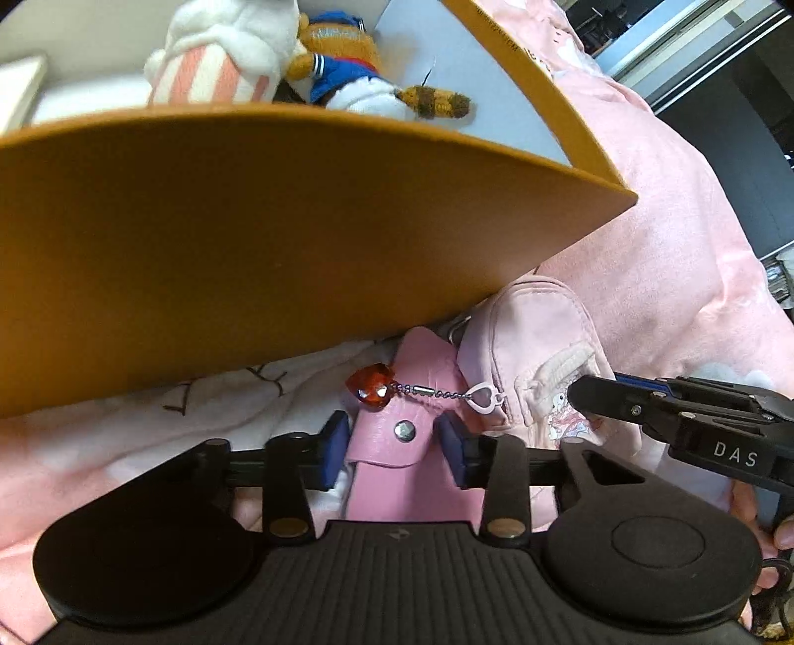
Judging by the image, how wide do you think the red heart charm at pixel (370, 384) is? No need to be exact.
Just about 2 centimeters.

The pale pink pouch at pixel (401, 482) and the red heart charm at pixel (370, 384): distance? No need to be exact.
approx 4 centimeters

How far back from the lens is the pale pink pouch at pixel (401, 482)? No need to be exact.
The camera is 13 centimeters from the pale pink pouch at pixel (401, 482).

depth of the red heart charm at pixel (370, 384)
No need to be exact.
14 centimeters.

